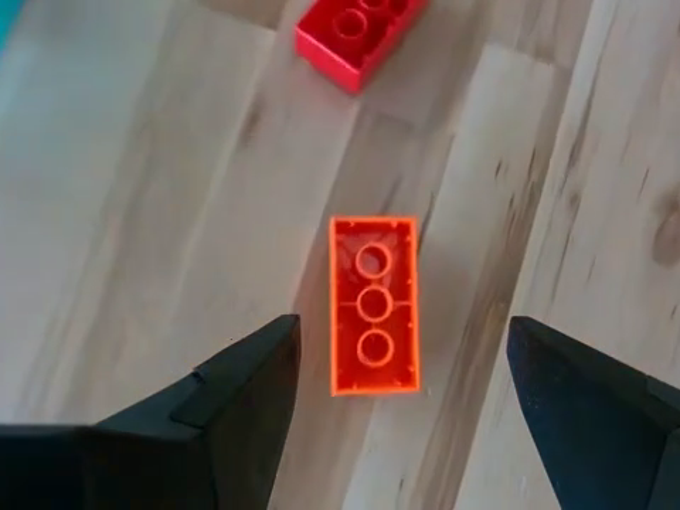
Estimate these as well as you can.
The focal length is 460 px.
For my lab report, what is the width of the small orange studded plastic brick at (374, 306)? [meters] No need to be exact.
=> 0.03 meters
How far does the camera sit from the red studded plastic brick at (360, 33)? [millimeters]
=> 180 millimeters
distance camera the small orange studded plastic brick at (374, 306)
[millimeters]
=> 172 millimeters
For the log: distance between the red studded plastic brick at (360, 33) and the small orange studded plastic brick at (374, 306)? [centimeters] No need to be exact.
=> 11 centimeters
